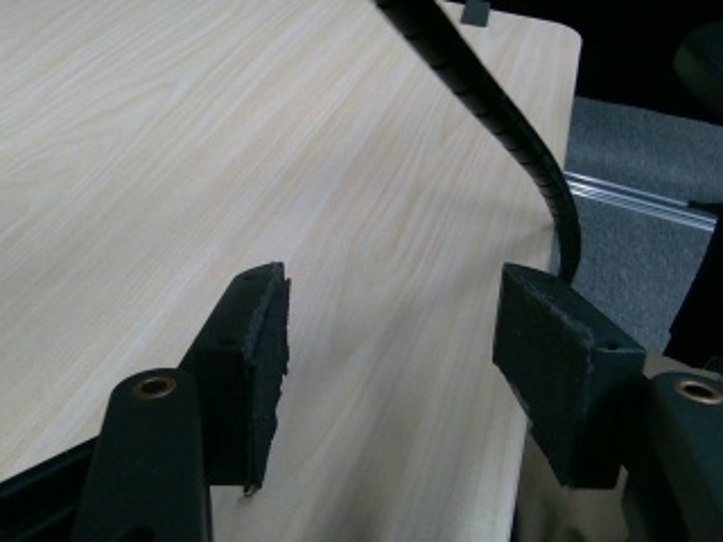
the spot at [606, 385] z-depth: 0.07m
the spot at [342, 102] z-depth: 0.30m
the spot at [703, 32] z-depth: 0.27m
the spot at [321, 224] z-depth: 0.23m
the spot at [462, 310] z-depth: 0.20m
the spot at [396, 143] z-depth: 0.27m
